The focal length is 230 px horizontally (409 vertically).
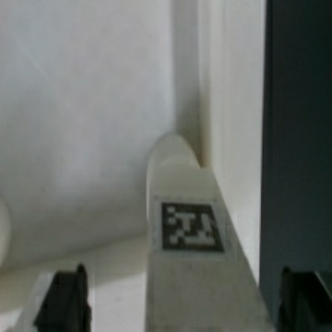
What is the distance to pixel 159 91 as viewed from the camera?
13.8cm

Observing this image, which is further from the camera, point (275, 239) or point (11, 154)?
point (275, 239)

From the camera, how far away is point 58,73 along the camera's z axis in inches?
5.13

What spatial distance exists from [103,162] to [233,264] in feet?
0.304

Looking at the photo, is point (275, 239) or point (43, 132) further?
point (275, 239)

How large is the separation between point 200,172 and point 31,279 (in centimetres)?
10.5

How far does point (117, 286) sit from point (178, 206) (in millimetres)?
53

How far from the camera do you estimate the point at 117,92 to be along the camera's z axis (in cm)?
13.6

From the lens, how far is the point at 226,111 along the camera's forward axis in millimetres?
118

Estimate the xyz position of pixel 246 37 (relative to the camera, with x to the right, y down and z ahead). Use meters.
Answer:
(0.038, -0.034, 0.113)

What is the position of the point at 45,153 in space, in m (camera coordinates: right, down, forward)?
(-0.072, -0.003, 0.136)

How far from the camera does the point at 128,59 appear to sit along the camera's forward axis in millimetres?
133

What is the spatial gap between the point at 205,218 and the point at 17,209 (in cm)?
11.6

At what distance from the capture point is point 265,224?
0.164 metres

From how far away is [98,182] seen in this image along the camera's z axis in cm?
14.3

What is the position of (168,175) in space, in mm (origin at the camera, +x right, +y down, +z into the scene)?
(0, 3, 111)

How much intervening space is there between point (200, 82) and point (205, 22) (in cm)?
2.4

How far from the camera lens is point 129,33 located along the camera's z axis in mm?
131

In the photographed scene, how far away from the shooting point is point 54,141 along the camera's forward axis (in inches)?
5.35

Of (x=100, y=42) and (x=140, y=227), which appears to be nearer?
(x=100, y=42)

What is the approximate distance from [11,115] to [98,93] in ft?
0.159
